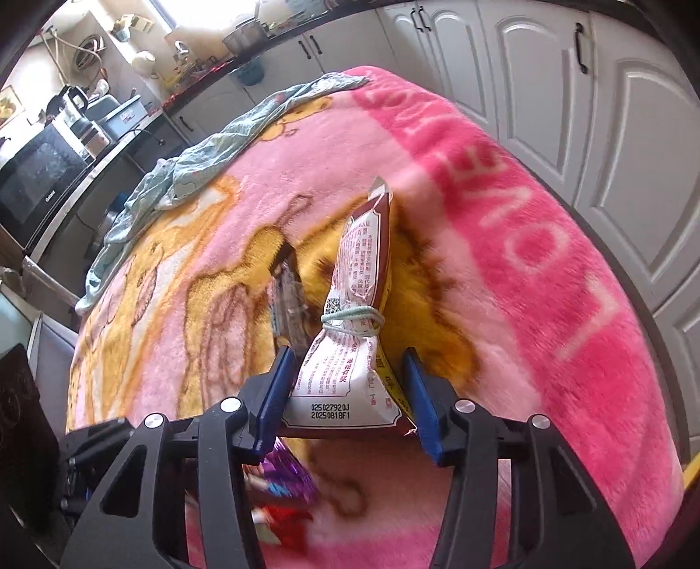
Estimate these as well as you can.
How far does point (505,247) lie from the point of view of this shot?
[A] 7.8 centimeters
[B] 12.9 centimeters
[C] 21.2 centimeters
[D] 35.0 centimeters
B
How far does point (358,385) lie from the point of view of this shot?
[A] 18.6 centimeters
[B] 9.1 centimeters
B
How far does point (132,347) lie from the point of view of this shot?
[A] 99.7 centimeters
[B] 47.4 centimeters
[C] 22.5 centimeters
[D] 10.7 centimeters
C
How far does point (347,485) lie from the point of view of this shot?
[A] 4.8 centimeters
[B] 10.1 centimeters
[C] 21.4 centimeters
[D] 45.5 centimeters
B
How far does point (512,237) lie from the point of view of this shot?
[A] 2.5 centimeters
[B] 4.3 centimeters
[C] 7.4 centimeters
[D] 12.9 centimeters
D
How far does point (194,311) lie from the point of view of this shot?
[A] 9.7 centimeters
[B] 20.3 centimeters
B
